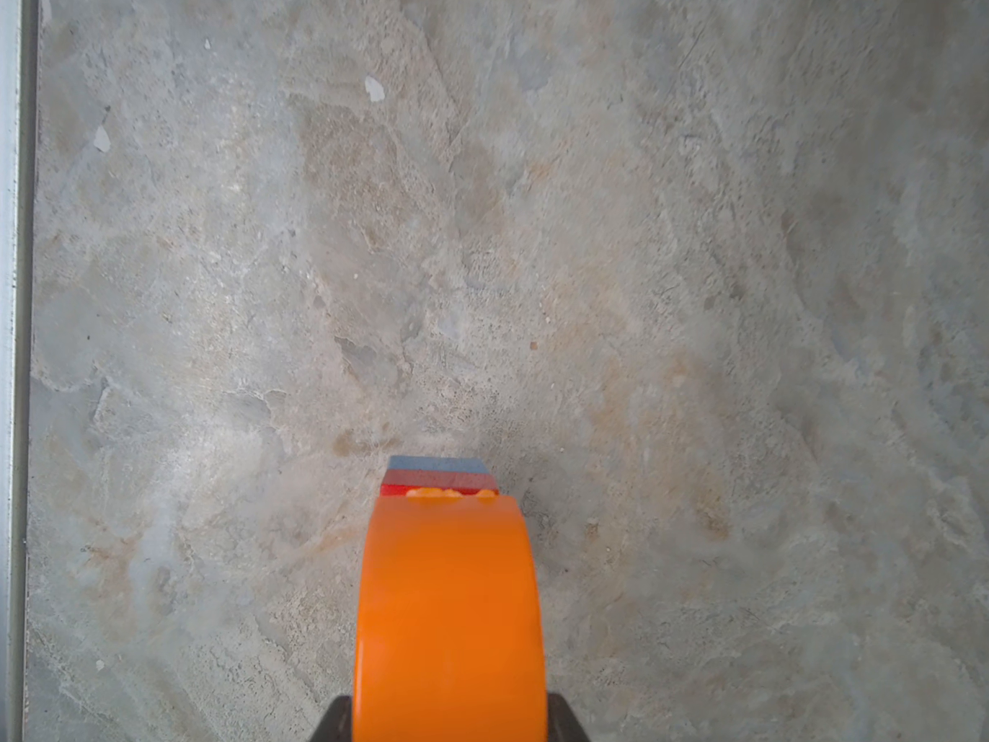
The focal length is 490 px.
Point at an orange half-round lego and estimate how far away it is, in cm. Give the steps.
Position in the image: (448, 720)
Edge pixels: (355, 664), (543, 664)
Size in the image = 543 − 355 = 188 px
Actual size ≈ 3.1 cm
Distance = focal length × actual size ÷ size in the image = 490 × 3.1 ÷ 188 = 8.1 cm
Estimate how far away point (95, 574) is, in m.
0.226
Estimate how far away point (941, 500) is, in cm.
24.9
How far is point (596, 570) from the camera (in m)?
0.242
